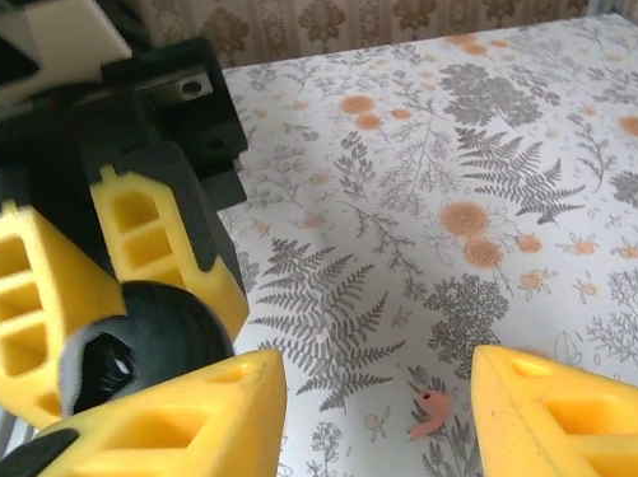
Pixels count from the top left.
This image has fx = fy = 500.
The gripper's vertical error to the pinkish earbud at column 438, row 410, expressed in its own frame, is 18 centimeters down.
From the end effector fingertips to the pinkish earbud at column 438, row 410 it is 23 centimeters.
